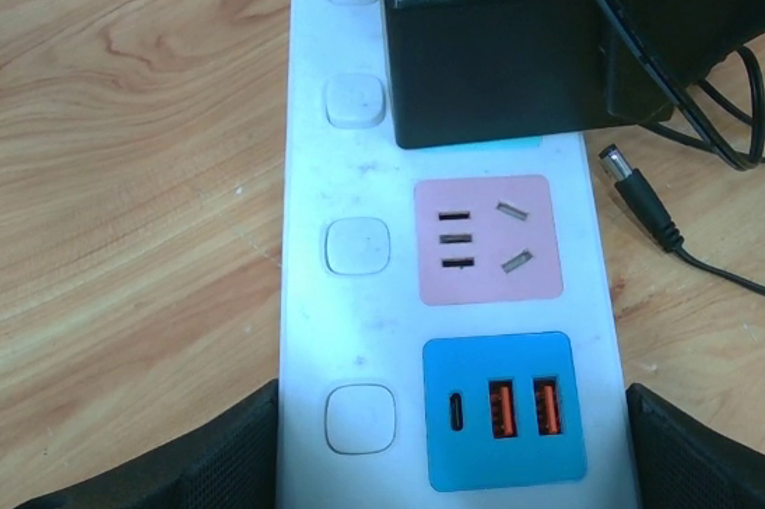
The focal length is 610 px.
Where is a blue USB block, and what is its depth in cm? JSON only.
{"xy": [505, 411], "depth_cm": 13.3}
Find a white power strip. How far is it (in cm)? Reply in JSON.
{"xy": [305, 330], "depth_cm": 13.7}
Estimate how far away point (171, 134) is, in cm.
18.9
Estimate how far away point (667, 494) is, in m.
0.121
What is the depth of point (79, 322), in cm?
16.8
